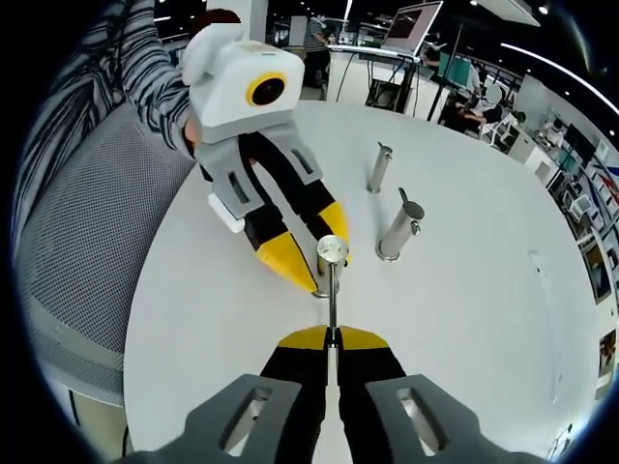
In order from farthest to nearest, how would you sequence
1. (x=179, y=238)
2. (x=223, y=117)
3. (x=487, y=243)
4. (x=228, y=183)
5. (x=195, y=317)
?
1. (x=487, y=243)
2. (x=179, y=238)
3. (x=195, y=317)
4. (x=228, y=183)
5. (x=223, y=117)

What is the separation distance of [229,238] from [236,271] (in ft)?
0.127

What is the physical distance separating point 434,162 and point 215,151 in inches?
14.12

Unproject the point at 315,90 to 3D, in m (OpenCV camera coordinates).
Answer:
(-0.104, -2.346, 2.682)

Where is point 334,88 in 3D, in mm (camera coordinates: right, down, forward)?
(115, -1433, 1605)

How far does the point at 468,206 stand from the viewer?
0.265 metres

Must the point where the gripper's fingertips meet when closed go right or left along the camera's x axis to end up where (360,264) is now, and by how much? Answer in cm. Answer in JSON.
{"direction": "right", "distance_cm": 3.2}

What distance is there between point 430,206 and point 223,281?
265mm

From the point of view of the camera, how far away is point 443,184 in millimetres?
287

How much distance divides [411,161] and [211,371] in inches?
15.31

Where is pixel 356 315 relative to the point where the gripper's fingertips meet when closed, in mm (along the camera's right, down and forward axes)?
(25, 5, 37)

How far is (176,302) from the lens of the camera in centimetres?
14.8

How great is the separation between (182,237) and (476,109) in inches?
103.84

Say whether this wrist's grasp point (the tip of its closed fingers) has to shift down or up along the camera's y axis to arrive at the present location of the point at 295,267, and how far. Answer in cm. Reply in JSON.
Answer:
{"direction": "up", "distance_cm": 4.2}

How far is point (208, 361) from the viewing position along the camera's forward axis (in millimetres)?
125

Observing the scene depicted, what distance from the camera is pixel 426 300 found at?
0.571 ft

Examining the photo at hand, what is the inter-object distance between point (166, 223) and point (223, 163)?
0.480 feet

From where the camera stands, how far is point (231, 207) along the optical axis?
0.391 ft

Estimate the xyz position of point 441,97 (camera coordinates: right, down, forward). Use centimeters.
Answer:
(115.3, -135.0, 138.5)

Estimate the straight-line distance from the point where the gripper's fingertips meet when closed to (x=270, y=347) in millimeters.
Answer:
54

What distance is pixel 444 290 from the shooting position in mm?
181

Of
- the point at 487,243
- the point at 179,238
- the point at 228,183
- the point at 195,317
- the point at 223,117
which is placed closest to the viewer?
the point at 223,117

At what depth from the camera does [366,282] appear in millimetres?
181

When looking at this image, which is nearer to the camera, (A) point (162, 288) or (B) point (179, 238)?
(A) point (162, 288)

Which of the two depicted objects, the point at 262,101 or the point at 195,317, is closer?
the point at 262,101

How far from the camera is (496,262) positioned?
20.7 centimetres
